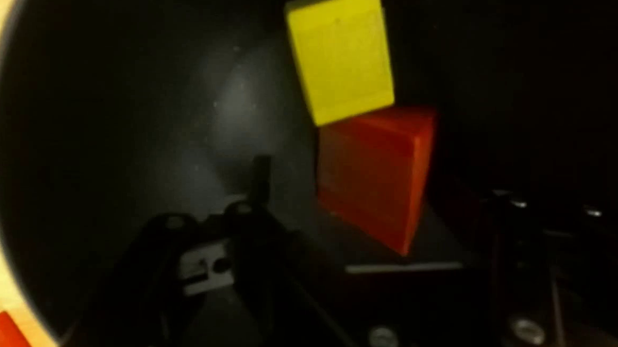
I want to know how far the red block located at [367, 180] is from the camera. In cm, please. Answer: ~15.7 centimeters.
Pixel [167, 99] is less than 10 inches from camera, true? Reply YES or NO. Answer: YES.
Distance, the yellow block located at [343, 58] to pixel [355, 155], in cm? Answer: ~3.8 centimeters.
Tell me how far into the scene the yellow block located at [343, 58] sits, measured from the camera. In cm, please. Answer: ~13.8 centimeters.
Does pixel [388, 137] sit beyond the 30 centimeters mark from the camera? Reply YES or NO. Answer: NO.
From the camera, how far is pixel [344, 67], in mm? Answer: ~140 millimeters.
